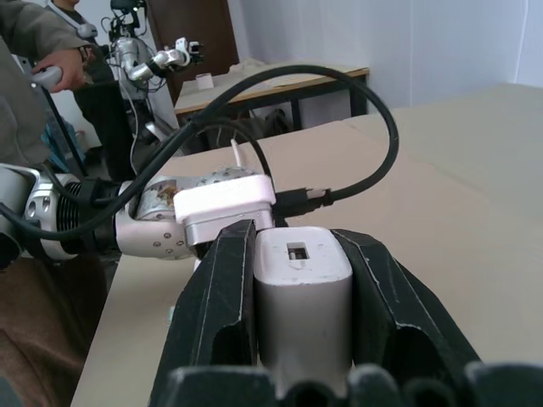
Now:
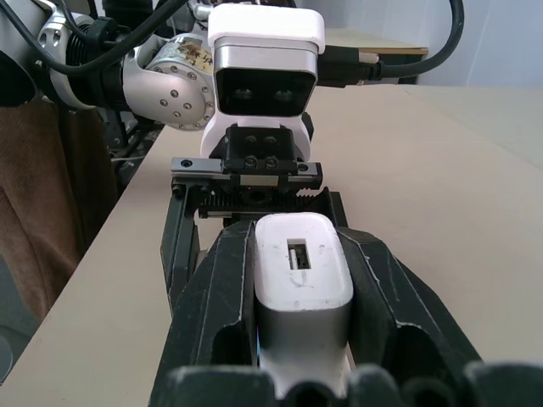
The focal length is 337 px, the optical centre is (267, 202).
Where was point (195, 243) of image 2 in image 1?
hidden
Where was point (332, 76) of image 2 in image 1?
[288, 212]
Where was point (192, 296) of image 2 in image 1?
on the gripper
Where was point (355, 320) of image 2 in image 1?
on the gripper
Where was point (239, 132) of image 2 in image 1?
hidden
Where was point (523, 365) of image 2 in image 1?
on the gripper
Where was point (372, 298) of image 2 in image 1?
on the gripper
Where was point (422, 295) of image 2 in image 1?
on the gripper
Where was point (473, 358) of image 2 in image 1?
on the gripper
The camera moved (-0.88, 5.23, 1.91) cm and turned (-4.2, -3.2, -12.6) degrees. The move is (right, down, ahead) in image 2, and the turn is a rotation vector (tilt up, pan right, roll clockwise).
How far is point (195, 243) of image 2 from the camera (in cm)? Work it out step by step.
In image 1: hidden, so can't triangulate
Depth ≈ 14.2 cm
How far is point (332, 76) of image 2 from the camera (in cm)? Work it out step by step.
In image 1: (288, 212)
Lens distortion: small
With the camera's turn undone = (288, 212) rotated by (4.2, 3.2, 12.6) degrees = (307, 194)
Shift in y = 194 - 76 = 118 px
Pixels from centre = 194 - 202 = -8 px
Depth = (focal length * move down - pixels from centre * move ahead) / shift = (337 * 5.23 - (-8) * 1.91) / 118 = (1762.51 - (-15.28)) / 118 = 1777.79 / 118 = 15.1 cm
